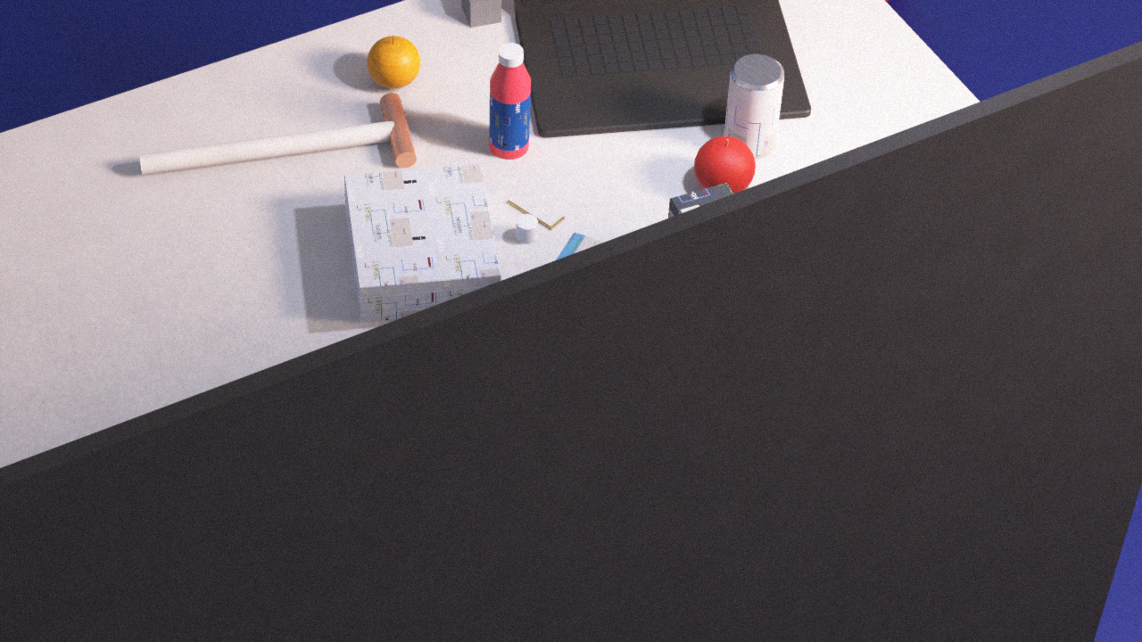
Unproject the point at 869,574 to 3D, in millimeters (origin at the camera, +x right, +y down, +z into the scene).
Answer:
(360, 306, 3204)

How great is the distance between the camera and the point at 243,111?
11.007 feet

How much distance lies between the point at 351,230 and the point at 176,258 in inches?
8.54

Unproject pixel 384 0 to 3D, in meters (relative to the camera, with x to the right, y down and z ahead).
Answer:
(-0.332, -0.573, 4.744)

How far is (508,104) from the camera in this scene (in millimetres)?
3243

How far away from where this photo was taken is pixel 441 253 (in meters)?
3.115

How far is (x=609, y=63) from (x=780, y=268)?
812mm

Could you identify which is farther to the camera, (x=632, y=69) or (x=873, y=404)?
(x=632, y=69)

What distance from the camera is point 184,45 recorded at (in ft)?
15.244

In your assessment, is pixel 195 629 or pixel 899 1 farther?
pixel 899 1

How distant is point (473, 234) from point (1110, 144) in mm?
762

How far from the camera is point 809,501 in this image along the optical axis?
301.6 cm

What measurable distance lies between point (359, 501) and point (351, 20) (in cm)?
106.1

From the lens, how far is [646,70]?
341.3 cm

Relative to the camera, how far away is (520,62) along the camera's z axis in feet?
10.544

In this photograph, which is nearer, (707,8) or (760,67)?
(760,67)

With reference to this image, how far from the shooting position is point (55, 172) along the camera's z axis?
10.731 ft
